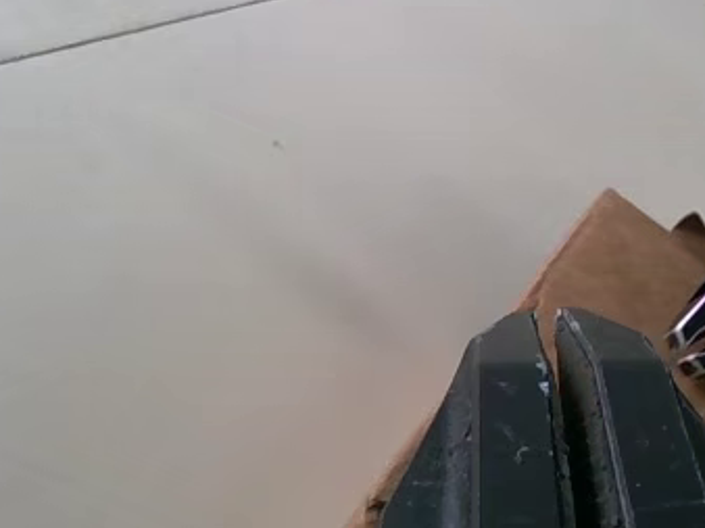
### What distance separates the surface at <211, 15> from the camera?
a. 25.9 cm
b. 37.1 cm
a

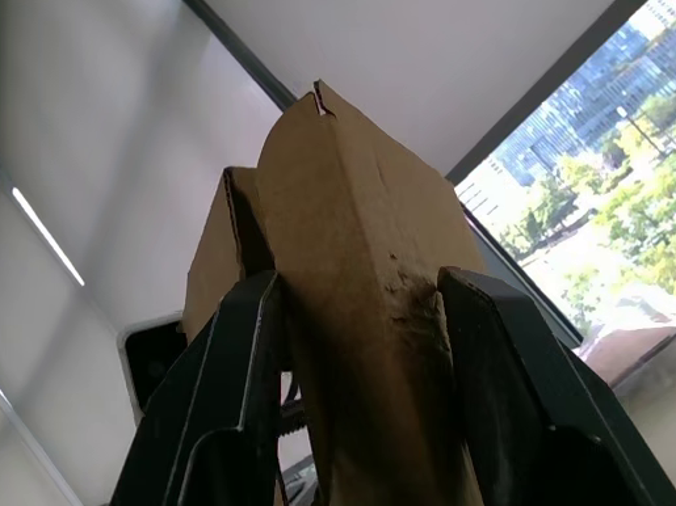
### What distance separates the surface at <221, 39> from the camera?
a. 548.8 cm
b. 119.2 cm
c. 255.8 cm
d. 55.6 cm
b

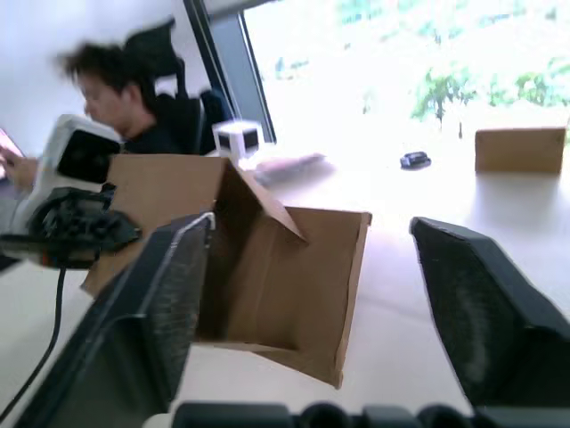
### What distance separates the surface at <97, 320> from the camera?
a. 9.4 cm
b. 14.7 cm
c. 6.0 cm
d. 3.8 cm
c

